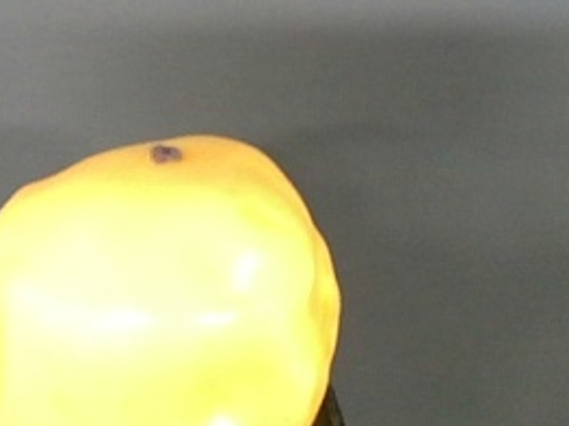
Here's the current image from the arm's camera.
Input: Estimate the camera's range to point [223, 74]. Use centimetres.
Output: 20.2 centimetres
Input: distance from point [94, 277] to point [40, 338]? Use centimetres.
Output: 1.2 centimetres
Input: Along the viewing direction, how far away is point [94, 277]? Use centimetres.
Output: 11.6 centimetres
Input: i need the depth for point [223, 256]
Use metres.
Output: 0.120 metres
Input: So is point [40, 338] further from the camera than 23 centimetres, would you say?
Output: No
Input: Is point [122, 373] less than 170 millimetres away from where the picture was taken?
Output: Yes
